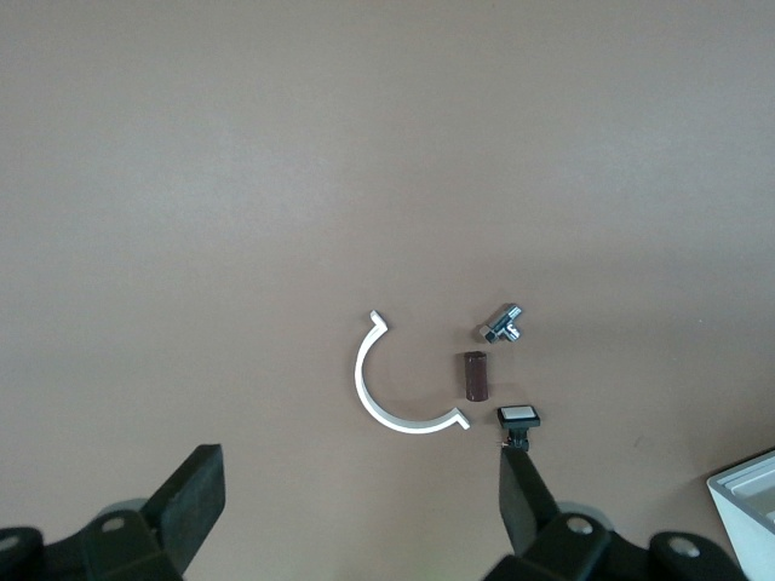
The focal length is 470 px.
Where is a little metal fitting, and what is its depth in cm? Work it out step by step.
Location: (499, 327)
Opposite edges: (489, 342), (519, 315)
Span in the image = sqrt((519 - 489)**2 + (342 - 315)**2) = 40 px
Physical span ~ 5.2 cm
Depth = focal length * physical span / span in the image = 470 * 5.2 / 40 = 61.1 cm
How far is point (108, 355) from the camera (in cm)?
63.1
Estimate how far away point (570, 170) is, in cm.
59.0
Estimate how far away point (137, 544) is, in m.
0.100
